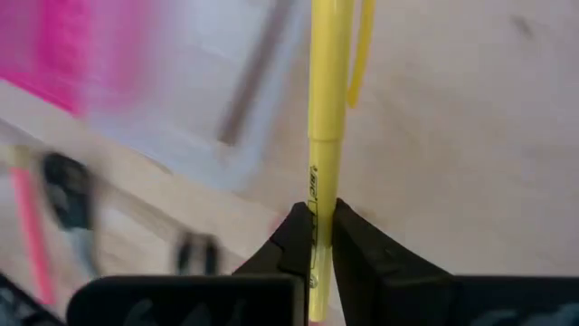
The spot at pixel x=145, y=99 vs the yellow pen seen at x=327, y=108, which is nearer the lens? The yellow pen seen at x=327, y=108
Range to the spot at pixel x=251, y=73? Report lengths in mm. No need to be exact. Roughly 201 millimeters
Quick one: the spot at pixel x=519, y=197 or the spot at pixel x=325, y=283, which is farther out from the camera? The spot at pixel x=519, y=197
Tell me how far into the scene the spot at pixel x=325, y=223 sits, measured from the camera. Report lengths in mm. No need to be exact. Roughly 94 millimeters
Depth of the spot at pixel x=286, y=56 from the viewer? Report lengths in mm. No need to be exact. Roughly 191 millimeters
